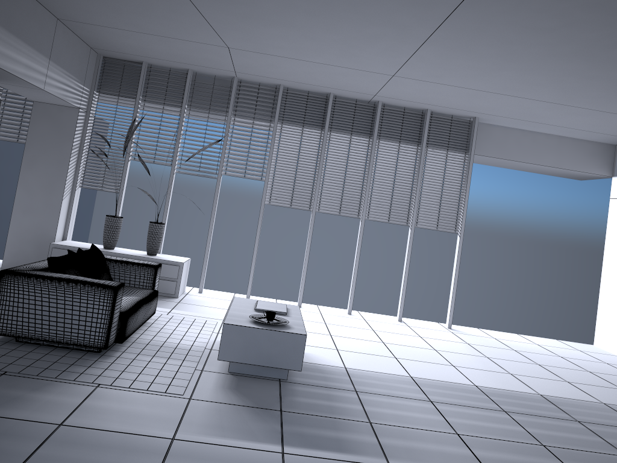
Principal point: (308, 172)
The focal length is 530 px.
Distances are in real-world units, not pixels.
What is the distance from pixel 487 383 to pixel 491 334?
280cm

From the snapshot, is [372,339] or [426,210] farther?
[426,210]

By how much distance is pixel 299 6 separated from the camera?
4.58 metres

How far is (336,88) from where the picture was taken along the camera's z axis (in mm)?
7330

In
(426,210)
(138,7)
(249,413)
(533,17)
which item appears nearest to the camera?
(249,413)

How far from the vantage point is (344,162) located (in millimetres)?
7661

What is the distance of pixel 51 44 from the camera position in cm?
598

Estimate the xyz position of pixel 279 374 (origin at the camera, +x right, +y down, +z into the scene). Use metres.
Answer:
(-0.23, 1.59, 4.17)

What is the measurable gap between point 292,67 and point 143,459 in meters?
4.82

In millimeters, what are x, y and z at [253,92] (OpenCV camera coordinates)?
(-787, -1152, 7663)

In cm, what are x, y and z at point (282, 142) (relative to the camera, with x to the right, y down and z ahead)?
(-37, -43, 764)

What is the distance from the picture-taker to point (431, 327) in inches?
292

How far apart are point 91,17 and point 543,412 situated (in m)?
5.80

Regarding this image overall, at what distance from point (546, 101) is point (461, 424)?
4071 millimetres

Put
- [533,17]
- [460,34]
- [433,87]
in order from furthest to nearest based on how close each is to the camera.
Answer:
[433,87] → [460,34] → [533,17]

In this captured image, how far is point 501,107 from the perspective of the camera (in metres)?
6.96

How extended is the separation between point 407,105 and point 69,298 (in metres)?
5.23

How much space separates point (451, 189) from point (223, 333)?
4.69 metres

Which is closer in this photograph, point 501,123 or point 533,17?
point 533,17

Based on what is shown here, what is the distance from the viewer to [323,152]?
7535 millimetres

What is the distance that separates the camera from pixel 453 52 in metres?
5.12

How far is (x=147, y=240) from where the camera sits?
6941 mm
